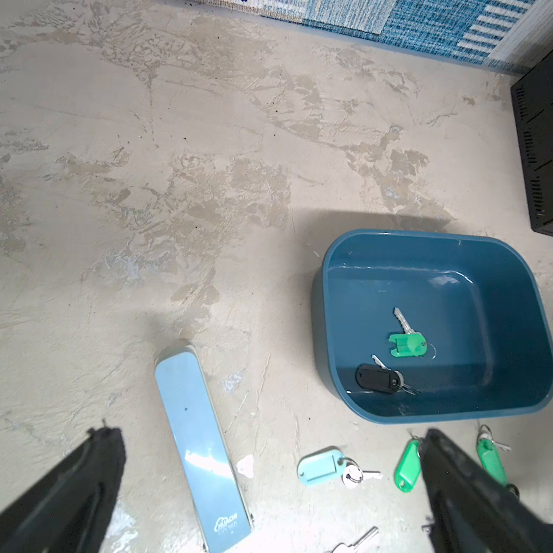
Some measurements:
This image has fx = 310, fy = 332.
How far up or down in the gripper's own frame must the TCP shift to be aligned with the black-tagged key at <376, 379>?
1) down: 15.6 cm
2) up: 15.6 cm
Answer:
1)
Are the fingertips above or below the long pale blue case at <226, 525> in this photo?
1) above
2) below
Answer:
1)
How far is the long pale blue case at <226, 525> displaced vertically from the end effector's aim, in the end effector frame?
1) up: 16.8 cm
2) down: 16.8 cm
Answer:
2)
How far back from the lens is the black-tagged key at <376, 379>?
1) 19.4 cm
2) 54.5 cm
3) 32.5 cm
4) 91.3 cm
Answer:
3)
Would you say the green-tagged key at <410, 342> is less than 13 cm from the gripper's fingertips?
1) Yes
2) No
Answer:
2)
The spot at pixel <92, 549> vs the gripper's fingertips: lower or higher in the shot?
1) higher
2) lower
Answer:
2)
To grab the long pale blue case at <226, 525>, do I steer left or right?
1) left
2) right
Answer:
1)
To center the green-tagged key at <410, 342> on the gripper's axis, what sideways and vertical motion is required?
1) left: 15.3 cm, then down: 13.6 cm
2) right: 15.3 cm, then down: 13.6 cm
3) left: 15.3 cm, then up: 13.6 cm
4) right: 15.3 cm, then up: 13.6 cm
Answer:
2)
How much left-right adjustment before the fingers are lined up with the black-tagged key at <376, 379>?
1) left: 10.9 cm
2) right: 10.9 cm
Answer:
2)
